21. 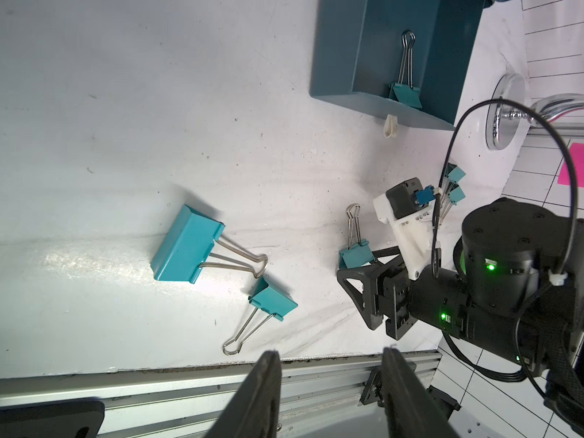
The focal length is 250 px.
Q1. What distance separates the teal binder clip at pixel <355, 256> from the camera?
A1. 317 millimetres

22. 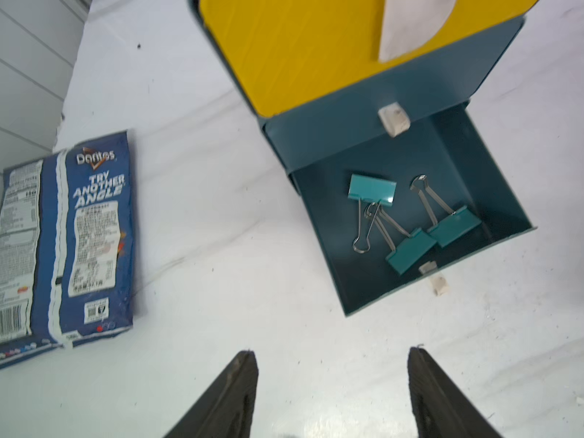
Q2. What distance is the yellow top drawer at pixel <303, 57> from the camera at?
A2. 121 millimetres

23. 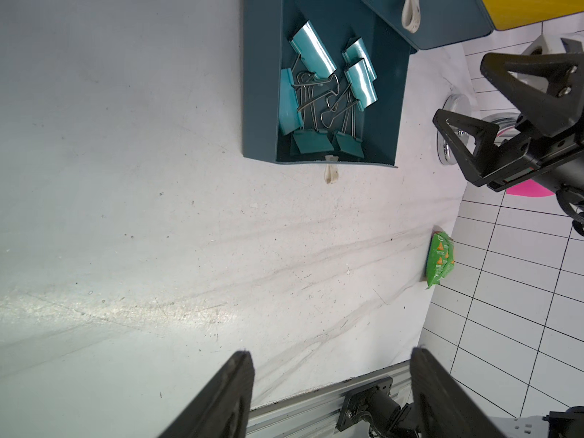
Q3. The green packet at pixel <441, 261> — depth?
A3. 585 millimetres

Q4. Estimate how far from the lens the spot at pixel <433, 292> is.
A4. 694 millimetres

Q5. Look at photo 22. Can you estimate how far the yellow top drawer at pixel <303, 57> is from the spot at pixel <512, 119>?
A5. 298 millimetres

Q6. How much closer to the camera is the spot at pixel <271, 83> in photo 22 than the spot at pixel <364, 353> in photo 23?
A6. 366 millimetres

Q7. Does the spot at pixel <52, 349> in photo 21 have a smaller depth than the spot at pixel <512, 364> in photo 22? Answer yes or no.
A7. Yes

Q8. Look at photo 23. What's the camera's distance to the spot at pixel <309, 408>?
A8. 413 millimetres

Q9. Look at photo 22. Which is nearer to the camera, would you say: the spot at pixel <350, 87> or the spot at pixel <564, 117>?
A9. The spot at pixel <350, 87>

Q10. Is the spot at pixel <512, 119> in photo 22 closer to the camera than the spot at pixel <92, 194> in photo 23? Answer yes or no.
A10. No

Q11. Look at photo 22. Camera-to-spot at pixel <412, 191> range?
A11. 269 millimetres

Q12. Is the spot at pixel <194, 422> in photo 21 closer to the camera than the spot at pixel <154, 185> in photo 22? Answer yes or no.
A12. Yes

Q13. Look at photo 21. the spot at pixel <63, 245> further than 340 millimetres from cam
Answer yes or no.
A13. No

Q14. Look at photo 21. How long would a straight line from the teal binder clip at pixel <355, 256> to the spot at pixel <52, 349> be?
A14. 278 millimetres

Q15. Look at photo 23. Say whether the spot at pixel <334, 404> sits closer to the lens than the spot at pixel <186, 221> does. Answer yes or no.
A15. No

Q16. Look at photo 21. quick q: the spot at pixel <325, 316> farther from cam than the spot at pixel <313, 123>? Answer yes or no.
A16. Yes

